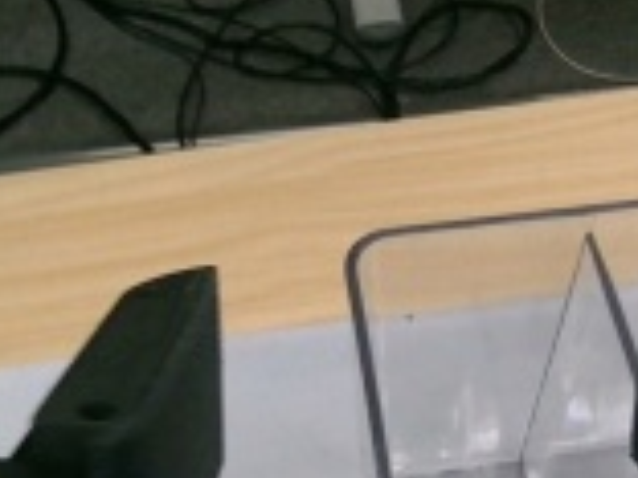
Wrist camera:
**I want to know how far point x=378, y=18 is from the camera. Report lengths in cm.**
around 129.0 centimeters

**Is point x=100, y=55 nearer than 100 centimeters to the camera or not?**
no

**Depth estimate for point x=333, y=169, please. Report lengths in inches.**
around 12.9 inches

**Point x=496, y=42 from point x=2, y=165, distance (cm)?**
around 69.3 centimeters

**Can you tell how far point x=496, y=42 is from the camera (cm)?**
around 127.9 centimeters

